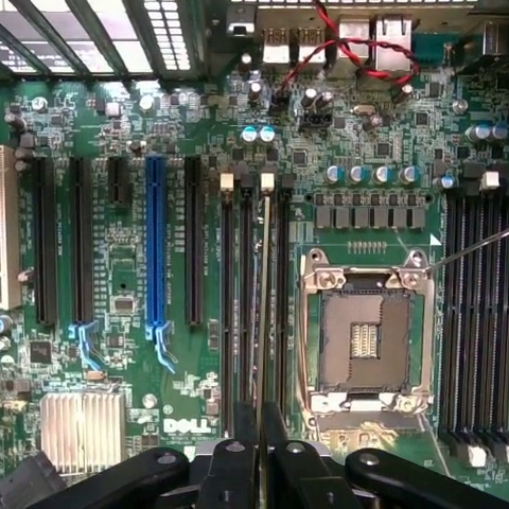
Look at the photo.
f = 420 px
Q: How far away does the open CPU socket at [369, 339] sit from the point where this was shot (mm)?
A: 236 mm.
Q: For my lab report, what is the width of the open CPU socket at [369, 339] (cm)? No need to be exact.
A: It's about 8 cm across.
